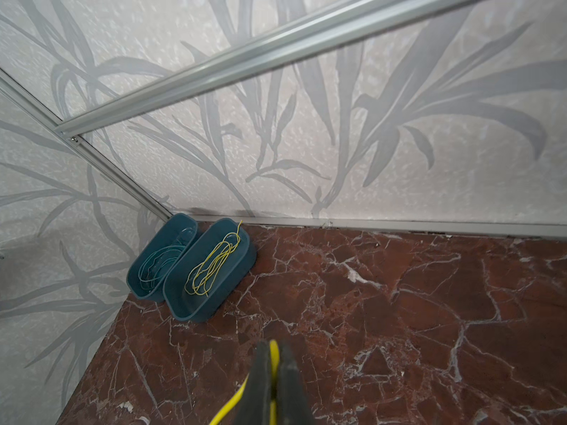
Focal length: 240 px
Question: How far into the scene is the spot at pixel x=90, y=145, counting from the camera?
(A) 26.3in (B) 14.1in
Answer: A

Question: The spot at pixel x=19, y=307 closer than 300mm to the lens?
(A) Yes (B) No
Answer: B

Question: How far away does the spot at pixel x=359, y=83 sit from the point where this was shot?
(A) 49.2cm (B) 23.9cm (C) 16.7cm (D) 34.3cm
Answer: D

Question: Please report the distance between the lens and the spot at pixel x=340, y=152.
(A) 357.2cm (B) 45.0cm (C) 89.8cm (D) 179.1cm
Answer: B

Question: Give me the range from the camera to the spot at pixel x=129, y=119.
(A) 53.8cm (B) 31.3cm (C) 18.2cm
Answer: A

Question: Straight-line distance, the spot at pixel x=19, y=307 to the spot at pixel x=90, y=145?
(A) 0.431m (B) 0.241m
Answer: A

